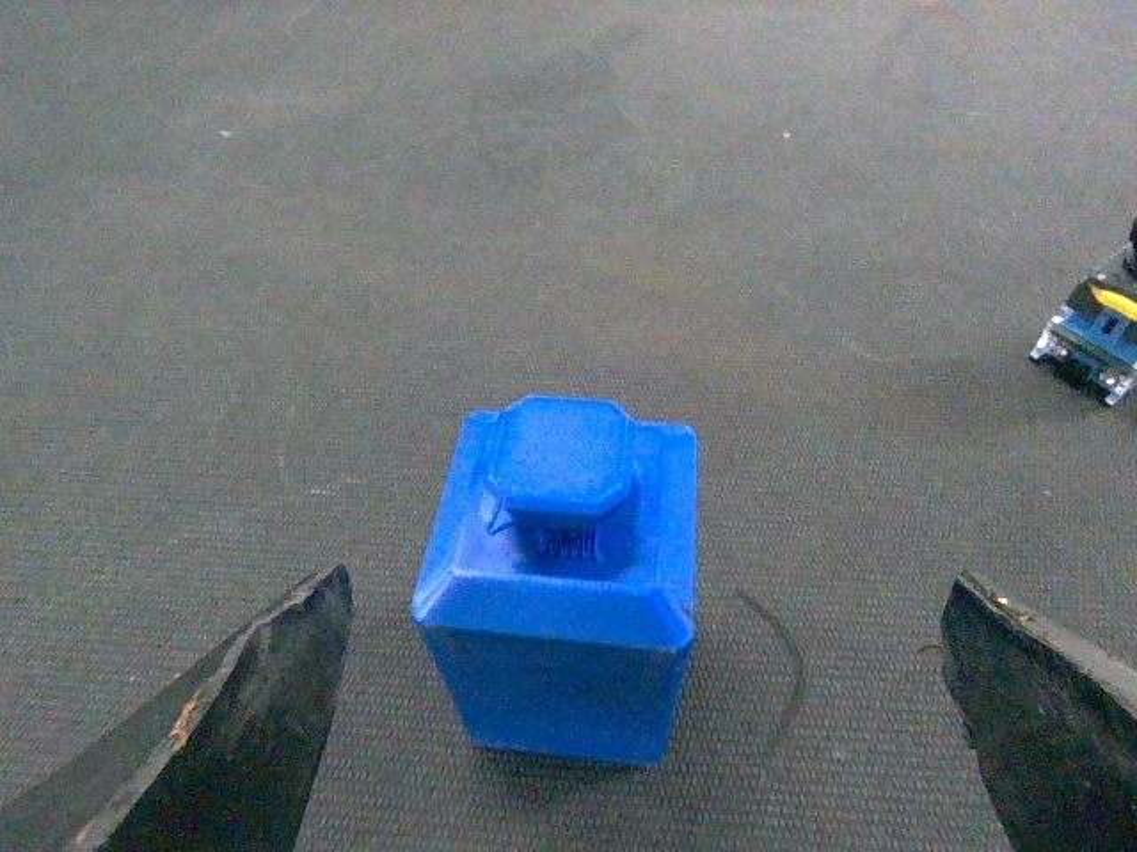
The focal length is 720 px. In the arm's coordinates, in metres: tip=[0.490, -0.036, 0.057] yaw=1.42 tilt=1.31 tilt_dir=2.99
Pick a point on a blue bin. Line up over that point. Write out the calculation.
Blue bin: at (555, 602)
Going straight down, the gripper lands at: (640, 667)
Error right in the picture ~ -0.013 m
Error up in the picture ~ 0.007 m
Picture right, in the arm's axes = (cos(yaw), sin(yaw)) = (cos(1.42), sin(1.42)) = (0.150, 0.989)
Picture up, in the arm's axes = (-sin(yaw), cos(yaw)) = (-0.989, 0.150)
Move = error right * picture right + error up * picture up = -0.013 * (0.150, 0.989) + 0.007 * (-0.989, 0.150) = (-0.009, -0.012) m
New position = tip + move = (0.490, -0.036) + (-0.009, -0.012) = (0.481, -0.048) m
Distance to move = sqrt((-0.009)**2 + (-0.012)**2) = 0.015 m
Lined up already (within 0.02 m)? 0.015 < 0.02, so yes
